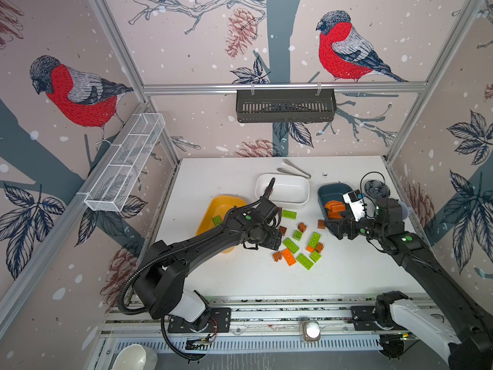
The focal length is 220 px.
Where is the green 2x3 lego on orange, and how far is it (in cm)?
(313, 240), 91.7 cm
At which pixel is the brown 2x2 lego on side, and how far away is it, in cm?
(301, 227), 94.9 cm
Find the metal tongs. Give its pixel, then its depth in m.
(292, 168), 1.212 m
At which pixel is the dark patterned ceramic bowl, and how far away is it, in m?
(375, 187), 1.072 m
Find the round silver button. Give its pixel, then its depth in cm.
(311, 329), 63.8 cm
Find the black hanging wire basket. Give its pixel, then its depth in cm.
(285, 107), 108.7 cm
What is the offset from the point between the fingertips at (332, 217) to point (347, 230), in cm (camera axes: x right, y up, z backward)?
2.1, -2.2, 9.3
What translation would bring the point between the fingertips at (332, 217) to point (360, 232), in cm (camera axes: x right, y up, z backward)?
6.0, -2.7, 10.3
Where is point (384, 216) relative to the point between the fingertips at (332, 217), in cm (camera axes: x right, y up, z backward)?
9.8, 3.4, 16.9
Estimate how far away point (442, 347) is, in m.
0.468
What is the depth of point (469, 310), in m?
0.426
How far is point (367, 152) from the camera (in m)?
1.270
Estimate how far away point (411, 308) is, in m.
0.600
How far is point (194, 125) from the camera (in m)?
1.127
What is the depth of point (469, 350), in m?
0.390
